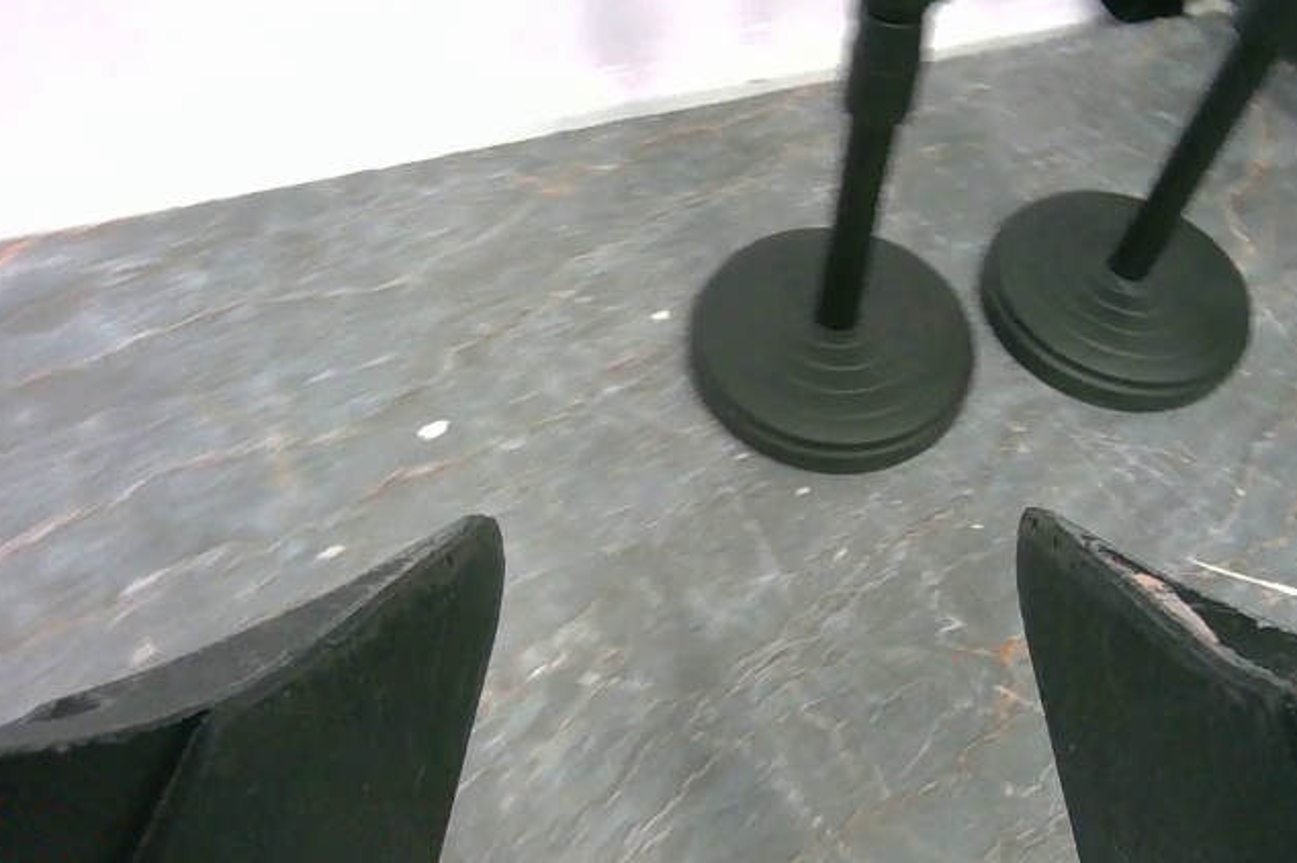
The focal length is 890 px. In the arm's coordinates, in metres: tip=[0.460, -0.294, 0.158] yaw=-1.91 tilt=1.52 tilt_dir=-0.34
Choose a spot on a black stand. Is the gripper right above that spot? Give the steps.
Black stand: pixel (829, 330)
Going straight down, the gripper lands at: (732, 767)
Error right in the picture: about 0.033 m
Error up in the picture: about 0.152 m
Picture right, in the arm's axes = (cos(yaw), sin(yaw)) = (cos(-1.91), sin(-1.91)) = (-0.333, -0.943)
Picture up, in the arm's axes = (-sin(yaw), cos(yaw)) = (0.943, -0.333)
Move = error right * picture right + error up * picture up = 0.033 * (-0.333, -0.943) + 0.152 * (0.943, -0.333) = (0.132, -0.082) m
Goal = tip + move = (0.460, -0.294) + (0.132, -0.082) = (0.592, -0.376) m
Length of the move = sqrt(0.132^2 + (-0.082)^2) = 0.155 m
Lined up (within 0.02 m)? 0.155 >= 0.02, so no
